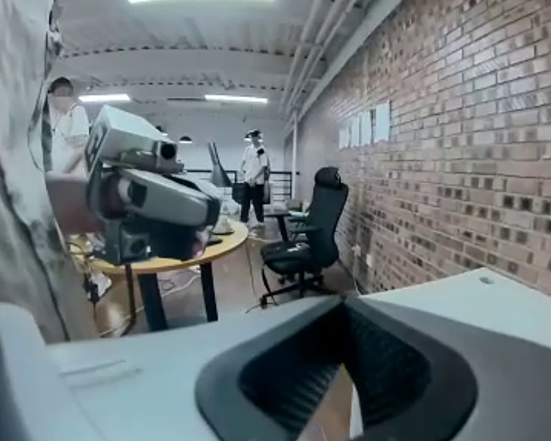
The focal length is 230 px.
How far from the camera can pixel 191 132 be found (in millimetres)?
4353

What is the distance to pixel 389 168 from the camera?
1.231 m

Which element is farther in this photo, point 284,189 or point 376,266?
point 284,189

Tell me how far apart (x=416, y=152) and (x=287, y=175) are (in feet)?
11.887

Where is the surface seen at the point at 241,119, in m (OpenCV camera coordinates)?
(-0.693, -1.853, 4.164)

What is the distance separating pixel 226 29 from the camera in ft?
7.567

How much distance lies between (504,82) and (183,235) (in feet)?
3.029

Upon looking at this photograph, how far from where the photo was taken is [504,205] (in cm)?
49.6

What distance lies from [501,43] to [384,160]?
0.928 metres

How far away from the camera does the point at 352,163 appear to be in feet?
5.987

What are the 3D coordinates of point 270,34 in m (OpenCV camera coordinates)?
(-0.186, -2.222, 2.339)

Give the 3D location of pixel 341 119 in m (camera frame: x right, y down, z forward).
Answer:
(0.614, -0.993, 2.056)

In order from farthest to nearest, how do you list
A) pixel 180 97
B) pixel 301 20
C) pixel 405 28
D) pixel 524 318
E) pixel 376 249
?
pixel 180 97 > pixel 301 20 > pixel 376 249 > pixel 405 28 > pixel 524 318

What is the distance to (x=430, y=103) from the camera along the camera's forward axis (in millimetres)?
804

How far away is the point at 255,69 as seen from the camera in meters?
2.966

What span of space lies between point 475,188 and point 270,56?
3271mm

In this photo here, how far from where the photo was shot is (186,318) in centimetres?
154.8

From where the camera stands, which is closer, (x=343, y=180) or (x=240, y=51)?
(x=343, y=180)

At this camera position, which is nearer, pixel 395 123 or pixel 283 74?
pixel 395 123

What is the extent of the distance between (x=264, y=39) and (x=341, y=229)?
8.314ft

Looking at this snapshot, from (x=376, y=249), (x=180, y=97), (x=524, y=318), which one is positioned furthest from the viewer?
(x=180, y=97)

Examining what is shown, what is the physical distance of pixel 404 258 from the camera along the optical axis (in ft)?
3.642

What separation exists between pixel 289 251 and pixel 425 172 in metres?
1.037
